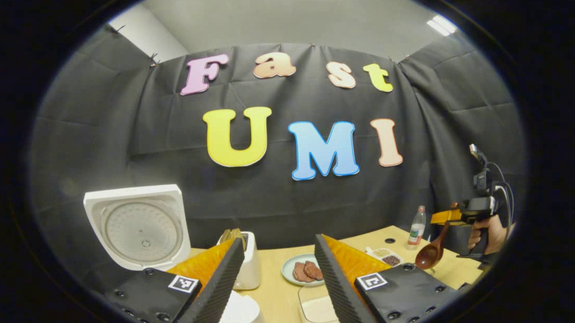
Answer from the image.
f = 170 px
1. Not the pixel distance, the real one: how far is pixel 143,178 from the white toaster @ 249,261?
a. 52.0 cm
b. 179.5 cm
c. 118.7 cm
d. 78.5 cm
d.
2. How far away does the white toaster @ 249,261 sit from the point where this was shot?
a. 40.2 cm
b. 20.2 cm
a.
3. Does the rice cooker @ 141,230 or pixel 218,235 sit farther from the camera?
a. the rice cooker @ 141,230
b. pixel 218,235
b.
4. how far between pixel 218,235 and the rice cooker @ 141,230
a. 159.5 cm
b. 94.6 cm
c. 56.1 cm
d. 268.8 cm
c.
